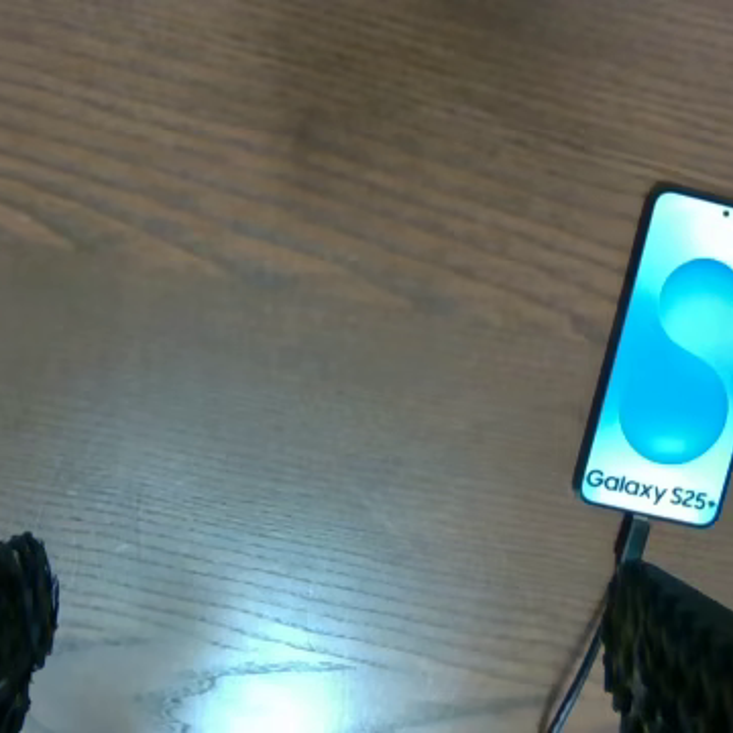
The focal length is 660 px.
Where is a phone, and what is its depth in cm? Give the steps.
Pixel: (715, 243)
Opposite edges: (642, 514), (726, 199)
Apparent size = √((726 − 642)² + (514 − 199)²) = 326 px
True size ≈ 15.8 cm
Depth = focal length × true size / apparent size = 660 × 15.8 / 326 = 32.0 cm
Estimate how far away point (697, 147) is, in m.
0.321
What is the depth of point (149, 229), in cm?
30.6
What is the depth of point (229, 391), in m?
0.315
